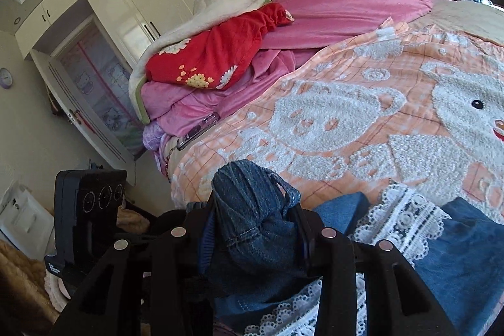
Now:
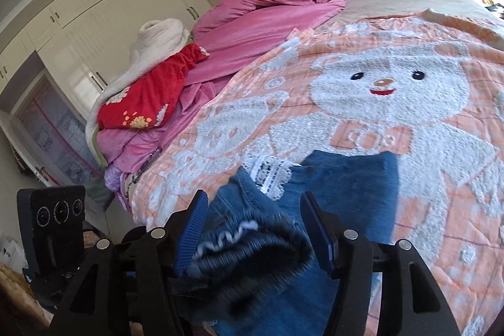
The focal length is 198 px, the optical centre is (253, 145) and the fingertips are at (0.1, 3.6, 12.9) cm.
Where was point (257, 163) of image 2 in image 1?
[403, 199]
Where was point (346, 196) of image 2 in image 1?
[481, 269]
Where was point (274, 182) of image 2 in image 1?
[419, 233]
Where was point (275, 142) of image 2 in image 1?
[399, 161]
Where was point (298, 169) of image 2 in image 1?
[449, 224]
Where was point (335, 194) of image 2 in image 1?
[473, 263]
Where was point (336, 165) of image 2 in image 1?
[486, 231]
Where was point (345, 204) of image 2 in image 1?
[479, 278]
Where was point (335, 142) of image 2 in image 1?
[468, 186]
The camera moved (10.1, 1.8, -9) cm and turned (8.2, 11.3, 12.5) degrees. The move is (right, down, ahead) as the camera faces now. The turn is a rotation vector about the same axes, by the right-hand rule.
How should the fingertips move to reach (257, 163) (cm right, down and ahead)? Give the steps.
Same point in image 1: (403, 199)
Lens distortion: too large to triangulate
Depth by eye ≈ 22.7 cm
Right of the camera = (x - centre x) × depth / focal length = (257 - 253) × 22.7 / 198 = 0.5 cm
Down from the camera = (y - centre y) × depth / focal length = (163 - 145) × 22.7 / 198 = 2.1 cm
From the fingertips = (right, down, depth) - fingertips = (0.5, 2.1, 22.7) - (0.1, 3.6, 12.9) = (0.4, -1.5, 9.8) cm
Would the fingertips close on that exact spot? no
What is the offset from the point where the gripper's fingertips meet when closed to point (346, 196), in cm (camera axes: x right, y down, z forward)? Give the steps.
Same point in image 1: (481, 269)
Lens distortion: too large to triangulate
Depth by eye ≈ 15.3 cm
Right of the camera ≈ 8.1 cm
Down from the camera ≈ 4.4 cm
From the fingertips = (right, down, depth) - fingertips = (8.1, 4.4, 15.3) - (0.1, 3.6, 12.9) = (8.0, 0.8, 2.4) cm
Would the fingertips close on that exact spot? no
